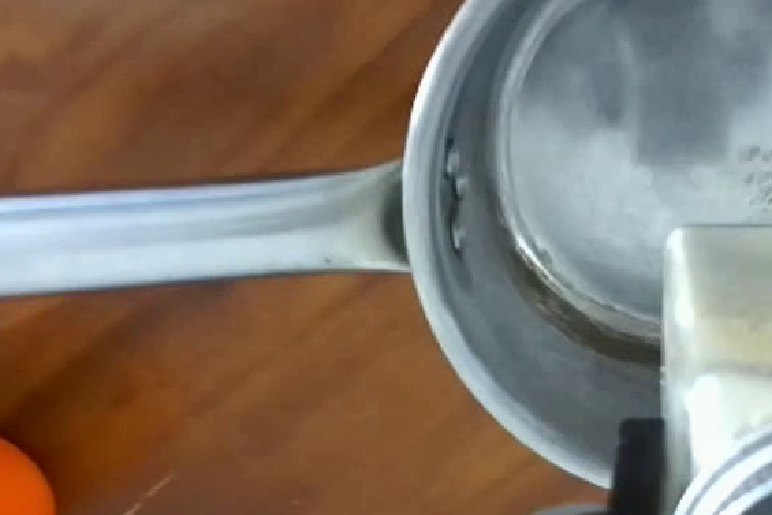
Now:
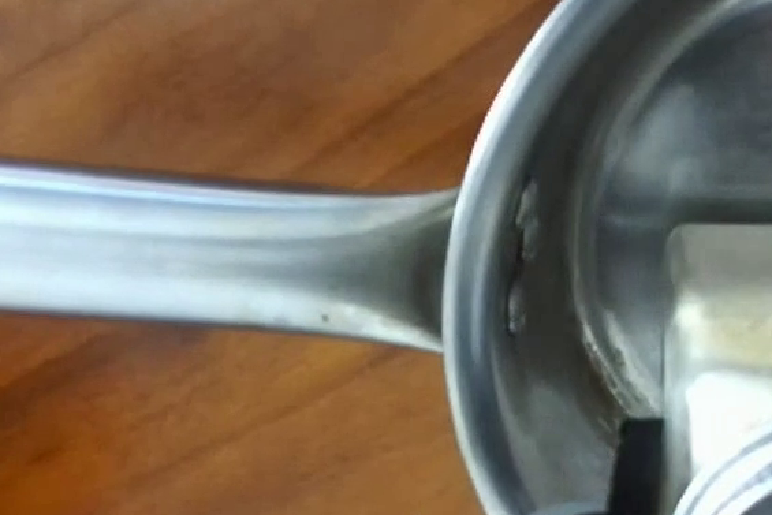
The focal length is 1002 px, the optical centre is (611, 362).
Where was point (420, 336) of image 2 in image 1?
[393, 263]
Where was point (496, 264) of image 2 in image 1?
[437, 206]
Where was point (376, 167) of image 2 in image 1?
[338, 139]
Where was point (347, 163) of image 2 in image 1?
[316, 139]
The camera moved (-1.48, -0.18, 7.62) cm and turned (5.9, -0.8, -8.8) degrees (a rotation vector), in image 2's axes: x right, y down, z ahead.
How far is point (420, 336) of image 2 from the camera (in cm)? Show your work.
Match in image 1: (393, 263)
Lens distortion: small
Corrected for the turn = (393, 263) rotated by (-5.9, 0.8, 8.8) degrees = (419, 335)
Disparity in x = 419 - 420 = -1 px, too small to triangulate
Depth by eye: about 16.5 cm
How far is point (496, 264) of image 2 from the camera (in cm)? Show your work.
Match in image 1: (437, 206)
Lens distortion: small
Corrected for the turn = (437, 206) rotated by (-5.9, 0.8, 8.8) degrees = (471, 287)
Disparity in x = 471 - 496 = -25 px
Pixels from centre = 471 - 611 = -140 px
Depth = (focal length * move right - pixels from centre * move ahead) / disparity = (1002 * (-1.48) - (-140) * 7.62) / (-25) = (-1482.96 - (-1066.8)) / (-25) = -416.16 / (-25) = 16.6 cm
